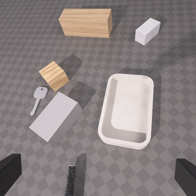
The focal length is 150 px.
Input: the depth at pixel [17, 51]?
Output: Approximately 33.5 centimeters.
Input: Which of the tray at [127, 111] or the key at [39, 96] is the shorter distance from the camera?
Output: It looks like the tray is nearer.
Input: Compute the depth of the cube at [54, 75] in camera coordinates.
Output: I'd say 24.5 centimeters.
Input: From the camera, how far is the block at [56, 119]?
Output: The camera is 21.1 centimeters from the block at [56, 119].
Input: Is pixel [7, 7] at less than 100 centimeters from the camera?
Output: yes
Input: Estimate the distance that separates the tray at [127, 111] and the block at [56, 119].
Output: They're about 10.3 centimeters apart.
